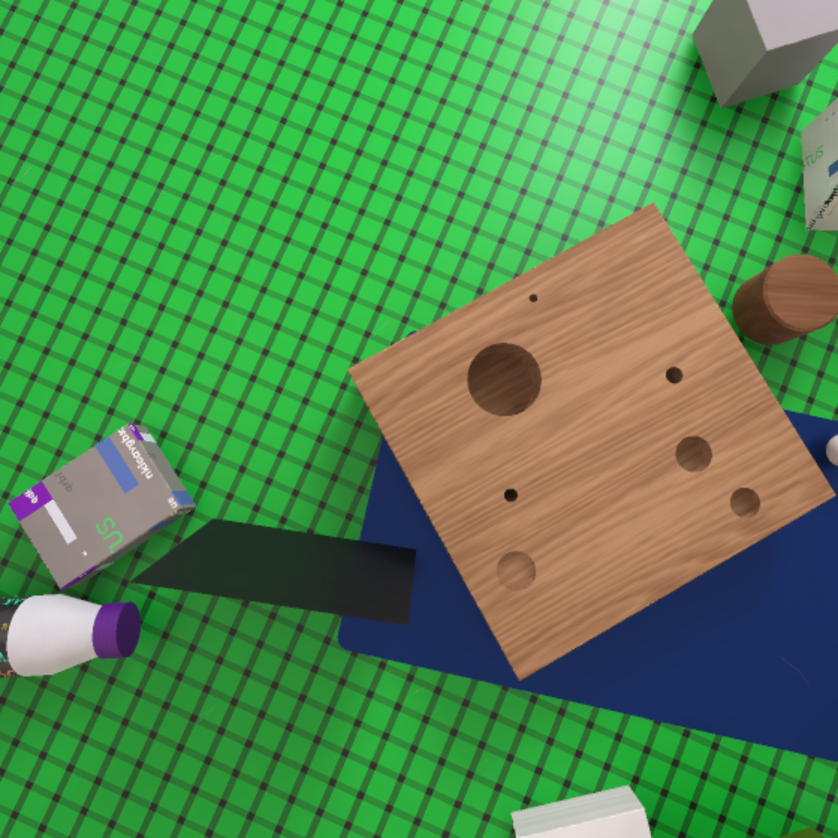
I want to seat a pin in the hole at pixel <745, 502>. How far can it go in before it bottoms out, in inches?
Approx. 0.3 inches.

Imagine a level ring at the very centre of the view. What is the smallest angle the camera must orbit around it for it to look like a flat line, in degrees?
Approx. 84 deg.

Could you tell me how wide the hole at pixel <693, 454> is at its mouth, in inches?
Approx. 0.8 inches.

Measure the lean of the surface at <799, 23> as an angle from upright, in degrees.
Approx. 90 deg.

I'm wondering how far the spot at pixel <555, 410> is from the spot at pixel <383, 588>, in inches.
Approx. 5.2 inches.

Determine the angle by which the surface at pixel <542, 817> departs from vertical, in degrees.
Approx. 0 deg.

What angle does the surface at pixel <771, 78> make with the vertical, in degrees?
Approx. 0 deg.

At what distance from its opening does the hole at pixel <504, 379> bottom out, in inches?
Approx. 1.1 inches.

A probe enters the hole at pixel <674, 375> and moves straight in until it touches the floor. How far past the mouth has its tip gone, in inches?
Approx. 0.5 inches.

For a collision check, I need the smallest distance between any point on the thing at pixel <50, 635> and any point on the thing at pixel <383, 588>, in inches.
Approx. 1.7 inches.

